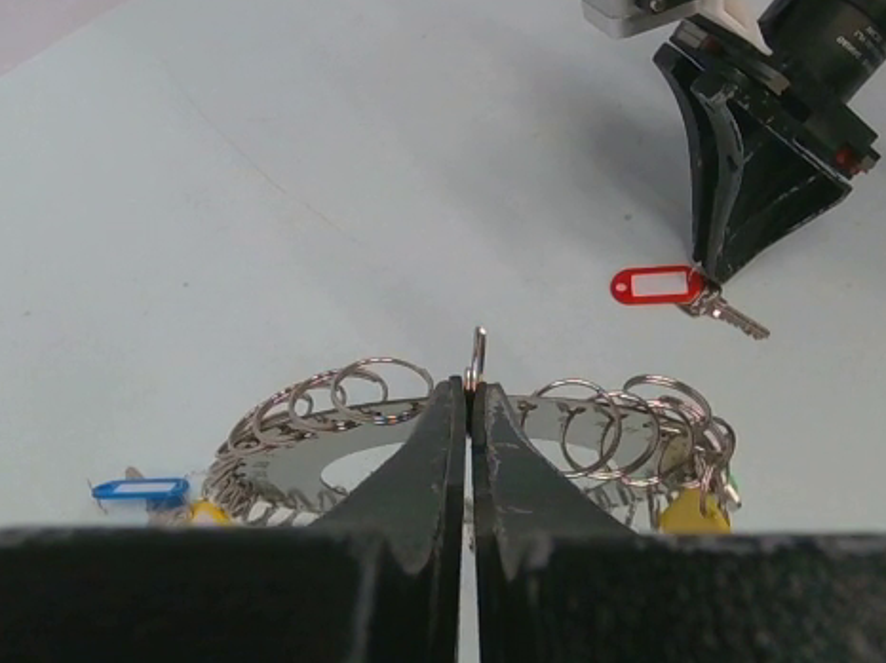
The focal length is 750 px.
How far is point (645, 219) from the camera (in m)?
0.426
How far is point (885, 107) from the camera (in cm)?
44.2
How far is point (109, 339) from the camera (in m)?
0.440
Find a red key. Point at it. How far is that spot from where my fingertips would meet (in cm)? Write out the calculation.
Where the fingertips would meet: pixel (468, 400), depth ≈ 14.9 cm
Red key: pixel (672, 285), depth ≈ 40.3 cm
Forward = object depth − fingertip depth = 40.3 − 14.9 = 25.4 cm
Right of the fingertips ≈ 10.7 cm
Down from the fingertips ≈ -3.2 cm
Straight-line distance = √(forward² + right² + down²) = √(25.4² + 10.7² + (-3.2)²) = 27.7 cm
